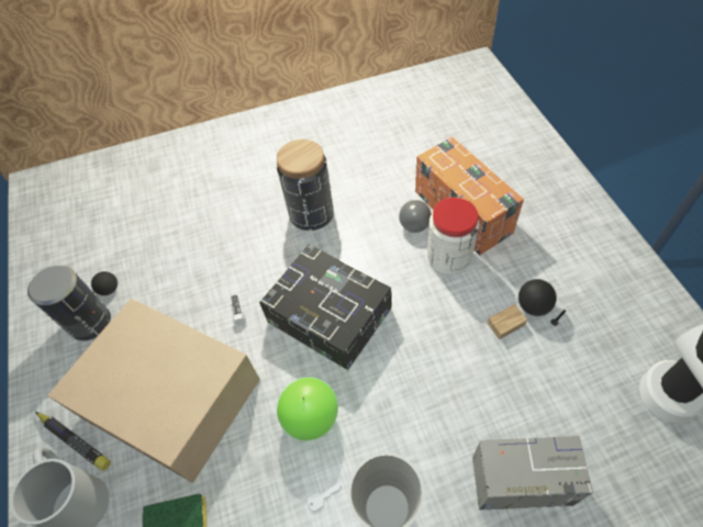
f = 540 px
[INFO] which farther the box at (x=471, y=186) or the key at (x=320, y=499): The box.
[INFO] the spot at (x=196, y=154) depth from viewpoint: 108.0 centimeters.
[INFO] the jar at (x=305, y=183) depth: 85.0 centimeters.
